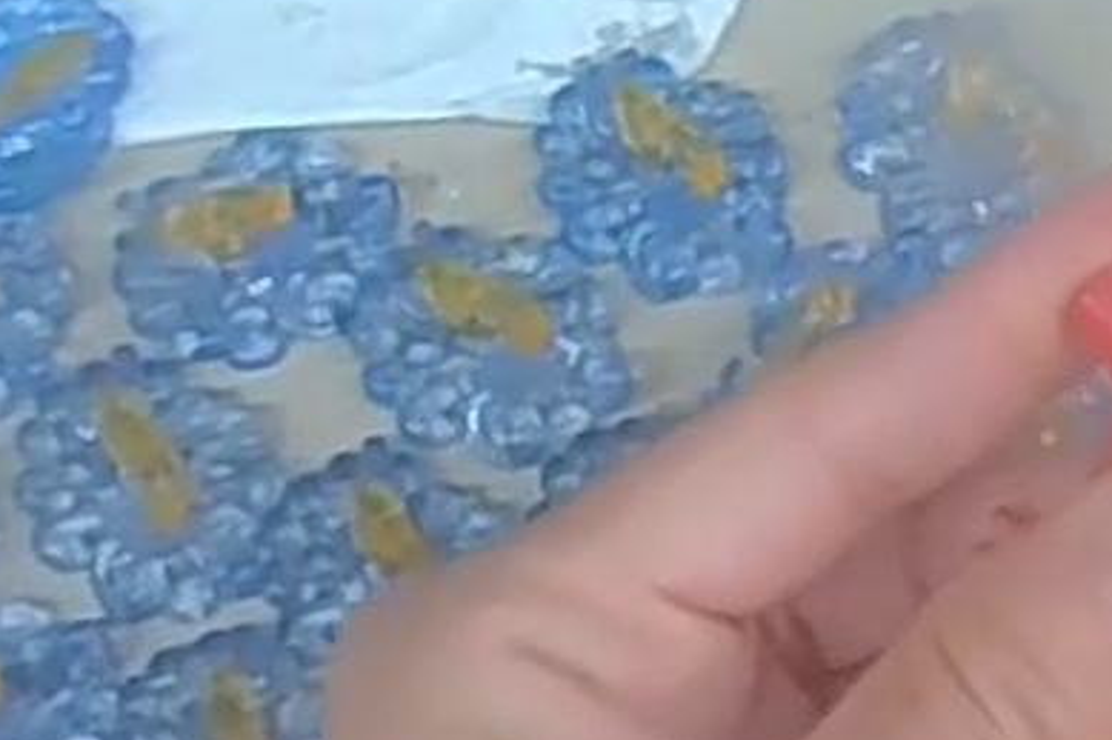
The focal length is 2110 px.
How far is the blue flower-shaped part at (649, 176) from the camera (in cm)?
29.8
